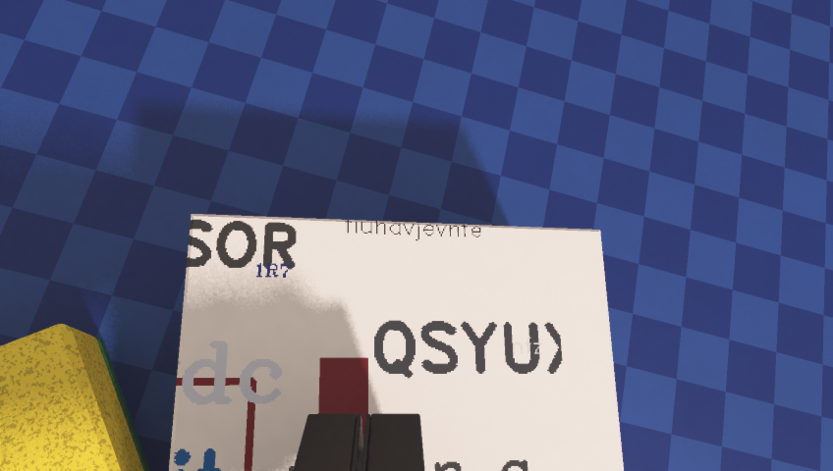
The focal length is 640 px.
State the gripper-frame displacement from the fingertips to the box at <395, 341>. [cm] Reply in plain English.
About 0.5 centimetres right, 0.4 centimetres up and 2.9 centimetres forward.

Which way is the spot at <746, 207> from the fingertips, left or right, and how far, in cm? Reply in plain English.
Should be 13.1 centimetres right.

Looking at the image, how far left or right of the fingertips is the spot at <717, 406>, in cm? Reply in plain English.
Roughly 11.0 centimetres right.

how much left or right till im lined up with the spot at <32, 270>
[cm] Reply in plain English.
10.2 centimetres left to line up with the spot at <32, 270>.

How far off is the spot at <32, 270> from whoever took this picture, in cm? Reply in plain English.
The spot at <32, 270> sits about 18.6 centimetres away.

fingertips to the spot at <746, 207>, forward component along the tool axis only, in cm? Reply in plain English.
12.2 centimetres ahead.

